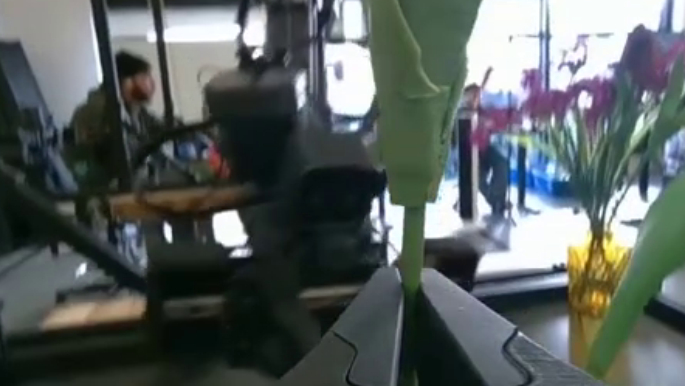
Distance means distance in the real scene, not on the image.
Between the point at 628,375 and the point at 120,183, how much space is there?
65.65 inches

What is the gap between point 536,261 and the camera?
69.3cm

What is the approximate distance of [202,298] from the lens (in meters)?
0.26

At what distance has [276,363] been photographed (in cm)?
24.1

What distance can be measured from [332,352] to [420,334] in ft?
0.09

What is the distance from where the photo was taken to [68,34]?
384.6 centimetres

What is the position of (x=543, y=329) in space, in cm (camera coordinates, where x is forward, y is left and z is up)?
(53.6, -22.1, -15.0)

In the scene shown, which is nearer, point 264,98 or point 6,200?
point 264,98

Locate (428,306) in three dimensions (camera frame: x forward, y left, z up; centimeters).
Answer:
(8.5, -1.5, -1.9)

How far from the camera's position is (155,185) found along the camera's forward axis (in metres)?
1.73

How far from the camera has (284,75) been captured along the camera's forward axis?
30.2 cm

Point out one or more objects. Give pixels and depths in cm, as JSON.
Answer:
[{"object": "leaf", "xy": [420, 27], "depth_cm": 8.6}]

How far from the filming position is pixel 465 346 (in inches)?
2.70

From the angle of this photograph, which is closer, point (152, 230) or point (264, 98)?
point (264, 98)

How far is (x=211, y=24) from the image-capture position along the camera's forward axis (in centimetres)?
409.9

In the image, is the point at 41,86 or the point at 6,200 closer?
the point at 6,200

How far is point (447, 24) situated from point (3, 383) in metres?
0.59

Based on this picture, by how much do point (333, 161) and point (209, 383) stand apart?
1.052 feet
